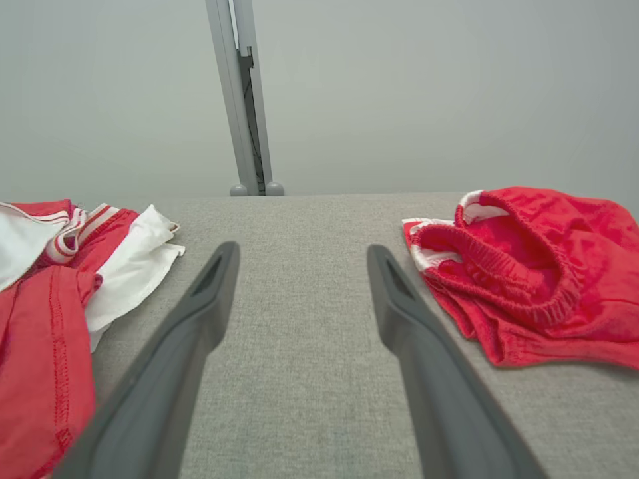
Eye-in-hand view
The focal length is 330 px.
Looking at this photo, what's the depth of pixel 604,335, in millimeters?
183 millimeters
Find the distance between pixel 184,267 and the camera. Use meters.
0.273 meters
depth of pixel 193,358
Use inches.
2.7 inches
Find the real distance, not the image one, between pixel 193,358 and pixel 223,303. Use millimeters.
17 millimeters
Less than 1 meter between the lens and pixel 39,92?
yes
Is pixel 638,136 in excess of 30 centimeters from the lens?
yes
